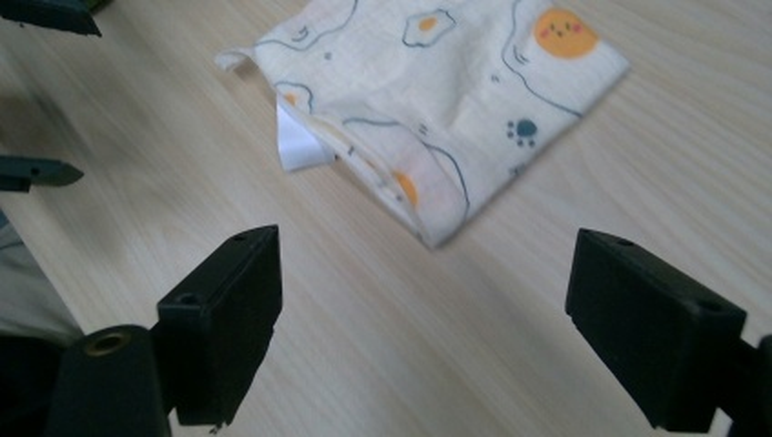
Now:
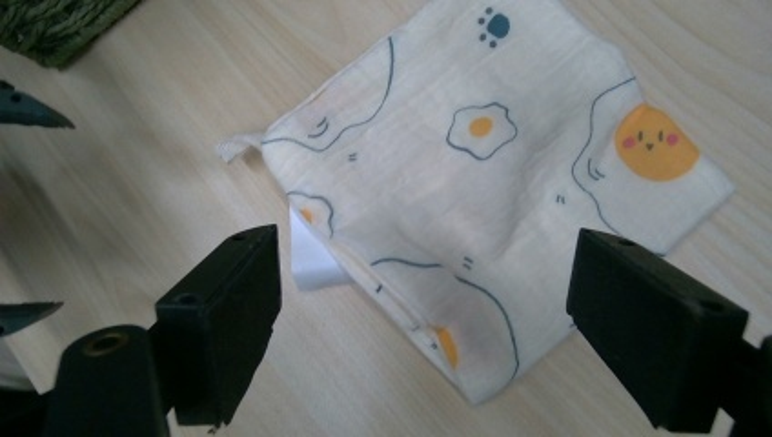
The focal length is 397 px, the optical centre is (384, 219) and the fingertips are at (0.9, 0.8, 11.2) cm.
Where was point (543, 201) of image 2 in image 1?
[482, 81]
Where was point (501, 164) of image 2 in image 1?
[444, 48]
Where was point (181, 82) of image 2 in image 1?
[188, 22]
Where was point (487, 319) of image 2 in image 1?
[440, 166]
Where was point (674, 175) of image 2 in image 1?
[581, 54]
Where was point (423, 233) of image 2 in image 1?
[386, 107]
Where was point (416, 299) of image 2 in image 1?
[380, 148]
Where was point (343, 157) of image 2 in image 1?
[320, 55]
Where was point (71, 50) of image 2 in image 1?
[96, 0]
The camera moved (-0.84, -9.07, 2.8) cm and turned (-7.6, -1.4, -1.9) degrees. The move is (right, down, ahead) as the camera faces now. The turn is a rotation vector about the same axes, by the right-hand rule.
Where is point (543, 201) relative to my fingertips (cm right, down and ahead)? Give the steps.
Match in image 1: (482, 81)
Lens distortion: small
Without the rotation = (482, 81) rotated by (7.6, 1.4, 1.9) degrees = (504, 21)
Shift in y = 21 − 201 = -180 px
Pixels from centre = 21 − 219 = -198 px
Depth = (focal length × move down − pixels from centre × move ahead) ÷ shift = (397 × (-9.07) − (-198) × 2.8) ÷ (-180) = (-3600.79 − (-554.4)) ÷ (-180) = -3046.39 ÷ (-180) = 16.9 cm
Right of the camera = (x − centre x) × depth ÷ focal length = (543 − 384) × 16.9 ÷ 397 = 6.8 cm
Down from the camera = (y − centre y) × depth ÷ focal length = (201 − 219) × 16.9 ÷ 397 = -0.8 cm
Offset = (right, down, depth) − fingertips = (6.8, -0.8, 16.9) − (0.9, 0.8, 11.2) = (5.9, -1.6, 5.7) cm
Would the fingertips close on that exact spot? no
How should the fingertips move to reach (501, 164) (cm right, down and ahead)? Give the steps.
Match in image 1: (444, 48)
Lens distortion: small
Without the rotation = (444, 48) rotated by (7.6, 1.4, 1.9) degrees = (466, -17)
Shift in y = -17 − 164 = -181 px
Pixels from centre = -17 − 219 = -236 px
Depth = (focal length × move down − pixels from centre × move ahead) ÷ shift = (397 × (-9.07) − (-236) × 2.8) ÷ (-181) = (-3600.79 − (-660.8)) ÷ (-181) = -2939.99 ÷ (-181) = 16.2 cm
Right of the camera = (x − centre x) × depth ÷ focal length = (501 − 384) × 16.2 ÷ 397 = 4.8 cm
Down from the camera = (y − centre y) × depth ÷ focal length = (164 − 219) × 16.2 ÷ 397 = -2.2 cm
Offset = (right, down, depth) − fingertips = (4.8, -2.2, 16.2) − (0.9, 0.8, 11.2) = (3.9, -3.0, 5.0) cm
Would the fingertips close on that exact spot? no
